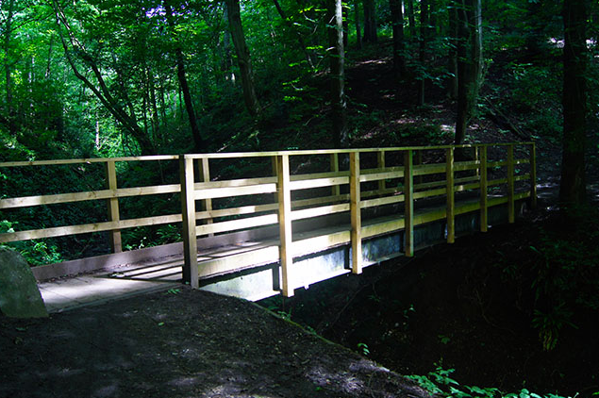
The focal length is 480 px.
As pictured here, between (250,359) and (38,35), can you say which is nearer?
(250,359)

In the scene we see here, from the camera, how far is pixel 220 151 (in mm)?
18408

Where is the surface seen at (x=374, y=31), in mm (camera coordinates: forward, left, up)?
(26824, -4223, 9358)

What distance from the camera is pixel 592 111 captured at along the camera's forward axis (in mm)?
9103

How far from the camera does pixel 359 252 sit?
21.9 ft

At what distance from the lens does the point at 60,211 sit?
14965mm

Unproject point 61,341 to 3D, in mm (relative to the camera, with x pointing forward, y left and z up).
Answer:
(3698, 1829, -1100)

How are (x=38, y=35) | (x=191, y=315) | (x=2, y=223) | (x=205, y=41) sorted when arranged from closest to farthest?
(x=191, y=315) → (x=2, y=223) → (x=205, y=41) → (x=38, y=35)

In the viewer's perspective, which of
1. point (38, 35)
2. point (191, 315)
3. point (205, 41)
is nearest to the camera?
point (191, 315)

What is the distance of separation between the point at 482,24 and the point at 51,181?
48.9 ft

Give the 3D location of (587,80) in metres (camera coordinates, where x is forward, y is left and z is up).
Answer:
(8.15, -4.91, 2.02)

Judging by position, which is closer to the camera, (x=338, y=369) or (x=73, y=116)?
(x=338, y=369)

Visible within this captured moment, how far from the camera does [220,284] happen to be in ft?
17.9

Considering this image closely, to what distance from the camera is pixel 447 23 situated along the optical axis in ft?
50.8

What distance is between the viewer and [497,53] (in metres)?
21.7

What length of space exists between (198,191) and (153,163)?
53.2ft

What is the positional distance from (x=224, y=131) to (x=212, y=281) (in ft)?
53.3

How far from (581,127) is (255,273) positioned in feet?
20.7

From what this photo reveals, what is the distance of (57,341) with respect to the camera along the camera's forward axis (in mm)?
3685

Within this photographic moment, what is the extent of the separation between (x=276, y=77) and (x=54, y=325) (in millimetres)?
19547

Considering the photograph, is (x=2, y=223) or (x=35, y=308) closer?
(x=35, y=308)

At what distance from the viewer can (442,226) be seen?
8628mm

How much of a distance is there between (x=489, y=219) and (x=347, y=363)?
6.53 m
